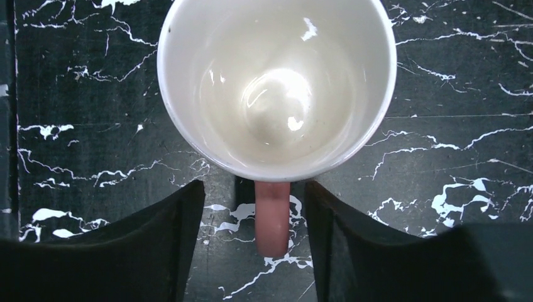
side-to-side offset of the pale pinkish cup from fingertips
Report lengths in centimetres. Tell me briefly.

Estimate: 2.5 cm right.

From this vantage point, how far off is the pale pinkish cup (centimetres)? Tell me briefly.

I'd estimate 17.2 cm.

